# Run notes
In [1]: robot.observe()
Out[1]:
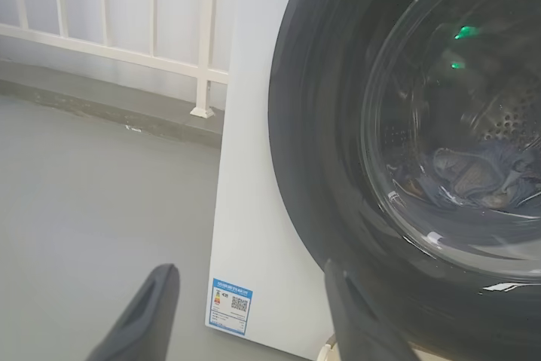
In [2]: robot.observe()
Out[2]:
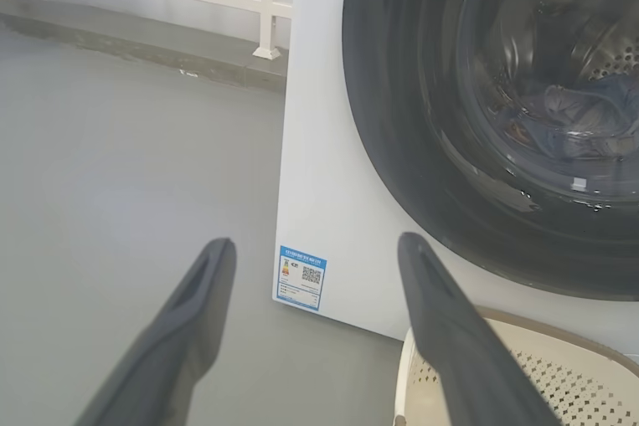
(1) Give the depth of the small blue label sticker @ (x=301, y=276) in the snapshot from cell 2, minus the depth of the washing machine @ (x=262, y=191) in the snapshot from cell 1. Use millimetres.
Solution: 97
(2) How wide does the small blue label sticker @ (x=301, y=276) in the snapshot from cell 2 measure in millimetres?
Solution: 66
